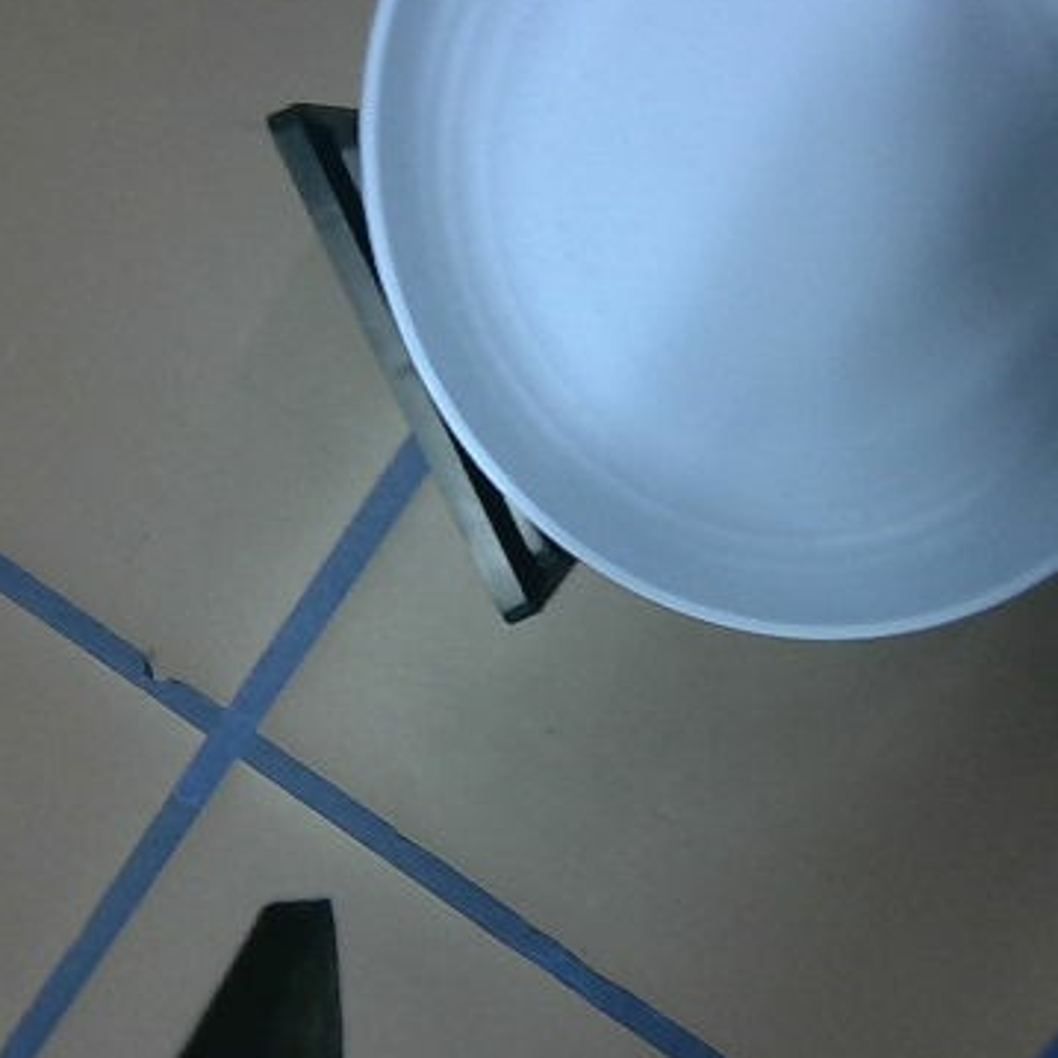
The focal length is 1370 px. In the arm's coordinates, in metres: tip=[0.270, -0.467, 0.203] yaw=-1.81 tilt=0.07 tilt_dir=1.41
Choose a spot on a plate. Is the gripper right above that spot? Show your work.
Plate: pixel (800, 125)
Spot straight below the gripper: (746, 636)
Error right in the image: about 0.013 m
Error up in the image: about 0.109 m
Image right, in the arm's axes = (cos(yaw), sin(yaw)) = (cos(-1.81), sin(-1.81)) = (-0.237, -0.972)
Image up, in the arm's axes = (-sin(yaw), cos(yaw)) = (0.972, -0.237)
Move = error right * image right + error up * image up = 0.013 * (-0.237, -0.972) + 0.109 * (0.972, -0.237) = (0.103, -0.038) m
Goal = tip + move = (0.270, -0.467) + (0.103, -0.038) = (0.373, -0.505) m
Length of the move = sqrt(0.103^2 + (-0.038)^2) = 0.110 m
Lined up (within 0.02 m)? 0.110 >= 0.02, so no
